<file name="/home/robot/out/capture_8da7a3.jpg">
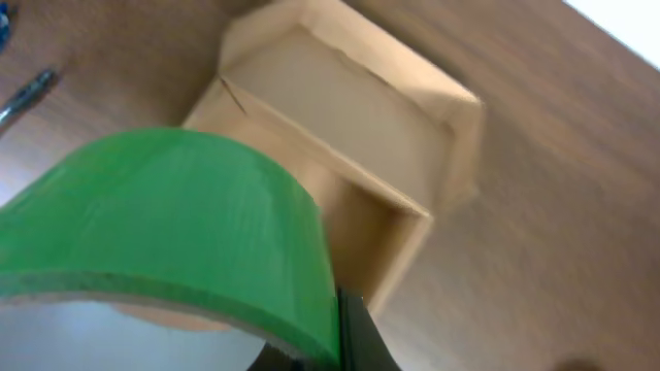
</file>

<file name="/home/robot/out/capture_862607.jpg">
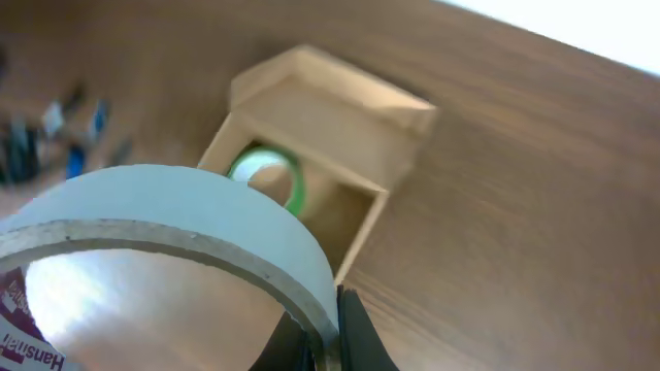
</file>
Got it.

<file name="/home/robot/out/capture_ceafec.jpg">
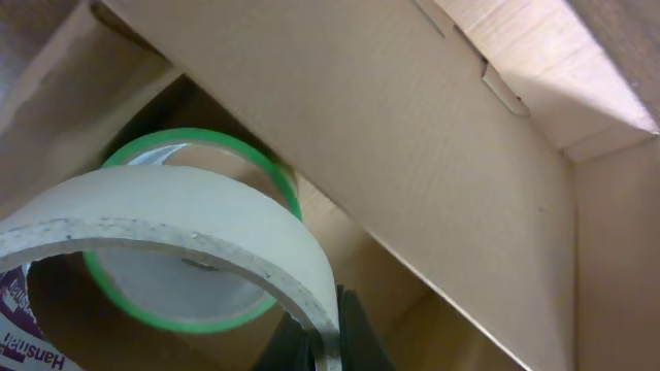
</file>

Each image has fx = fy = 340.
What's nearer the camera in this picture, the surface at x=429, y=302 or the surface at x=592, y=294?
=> The surface at x=592, y=294
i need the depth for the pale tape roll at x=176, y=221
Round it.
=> 6 cm
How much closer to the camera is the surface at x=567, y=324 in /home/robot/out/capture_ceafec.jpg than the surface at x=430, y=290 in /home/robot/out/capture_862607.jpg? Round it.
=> 26 cm
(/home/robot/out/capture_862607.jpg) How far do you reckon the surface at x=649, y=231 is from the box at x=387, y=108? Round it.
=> 33 cm
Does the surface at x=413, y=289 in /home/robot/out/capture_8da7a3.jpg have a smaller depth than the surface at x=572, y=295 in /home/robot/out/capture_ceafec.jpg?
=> No
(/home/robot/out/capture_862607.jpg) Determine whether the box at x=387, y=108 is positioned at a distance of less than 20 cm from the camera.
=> No
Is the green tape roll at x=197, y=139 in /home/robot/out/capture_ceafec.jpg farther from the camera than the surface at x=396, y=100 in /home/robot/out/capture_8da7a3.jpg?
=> No
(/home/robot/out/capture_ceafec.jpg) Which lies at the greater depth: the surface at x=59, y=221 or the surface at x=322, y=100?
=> The surface at x=322, y=100
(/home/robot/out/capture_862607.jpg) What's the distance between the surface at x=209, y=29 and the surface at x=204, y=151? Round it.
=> 19 cm
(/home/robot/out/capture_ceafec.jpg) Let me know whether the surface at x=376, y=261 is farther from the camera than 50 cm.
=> No
